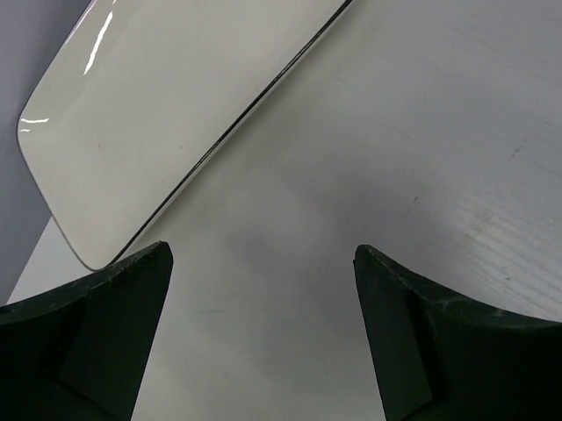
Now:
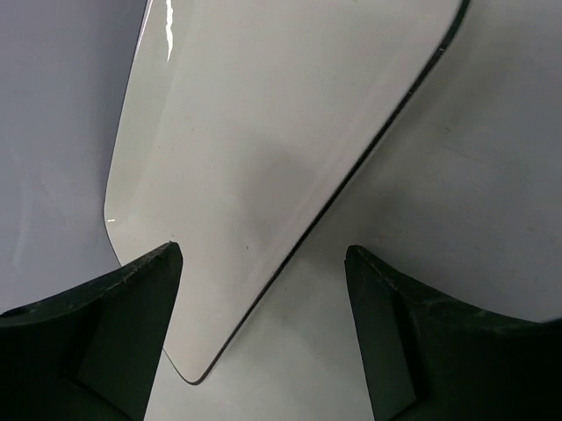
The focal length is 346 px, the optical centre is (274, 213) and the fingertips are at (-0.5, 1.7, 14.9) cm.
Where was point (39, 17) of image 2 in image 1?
out of view
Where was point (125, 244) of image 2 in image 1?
[39, 154]
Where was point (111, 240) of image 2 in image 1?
[22, 151]
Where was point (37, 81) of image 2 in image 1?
out of view
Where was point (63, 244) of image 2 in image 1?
out of view
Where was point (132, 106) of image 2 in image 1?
[91, 21]
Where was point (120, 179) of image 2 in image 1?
[53, 88]
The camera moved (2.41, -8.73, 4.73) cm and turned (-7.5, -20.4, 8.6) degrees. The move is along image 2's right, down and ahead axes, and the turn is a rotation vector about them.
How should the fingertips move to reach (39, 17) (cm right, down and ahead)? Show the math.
Same point in image 1: out of view, so can't triangulate
Depth by eye: about 18.0 cm
Right of the camera: about -12.4 cm
Down from the camera: about -10.4 cm
From the fingertips = (right, down, depth) - fingertips = (-12.4, -10.4, 18.0) - (-0.5, 1.7, 14.9) = (-11.9, -12.1, 3.1) cm
Between the fingers? no
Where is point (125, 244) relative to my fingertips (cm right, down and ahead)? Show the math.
Same point in image 1: (39, 154)
Lens distortion: small
Corrected for the turn = (39, 154) rotated by (7.5, 20.4, -8.6) degrees = (178, 142)
Shift in y = 142 - 244 = -102 px
Pixels from centre = 142 - 213 = -71 px
Depth = (focal length * move down - pixels from centre * move ahead) / shift = (346 * (-8.73) - (-71) * 4.73) / (-102) = (-3020.58 - (-335.83)) / (-102) = -2684.75 / (-102) = 26.3 cm
Right of the camera = (x - centre x) * depth / focal length = (125 - 274) * 26.3 / 346 = -11.3 cm
Down from the camera = (y - centre y) * depth / focal length = (244 - 213) * 26.3 / 346 = 2.4 cm
From the fingertips = (right, down, depth) - fingertips = (-11.3, 2.4, 26.3) - (-0.5, 1.7, 14.9) = (-10.8, 0.7, 11.4) cm
Between the fingers? no
